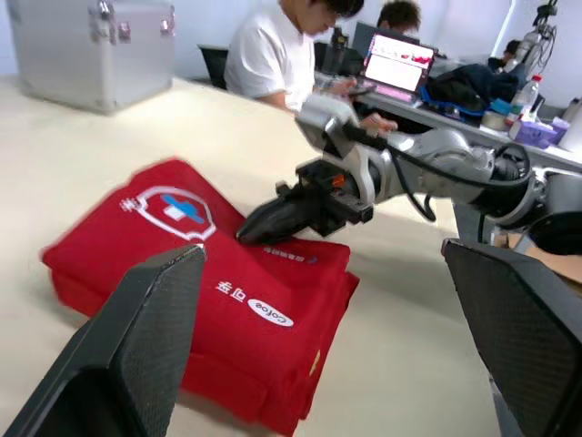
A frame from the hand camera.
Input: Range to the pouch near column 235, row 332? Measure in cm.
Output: 19.3 cm
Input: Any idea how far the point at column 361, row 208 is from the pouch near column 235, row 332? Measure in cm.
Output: 14.7 cm
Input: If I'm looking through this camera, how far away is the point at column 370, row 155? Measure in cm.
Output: 32.2 cm
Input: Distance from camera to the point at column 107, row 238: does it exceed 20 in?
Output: no
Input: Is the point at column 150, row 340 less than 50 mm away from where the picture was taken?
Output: no
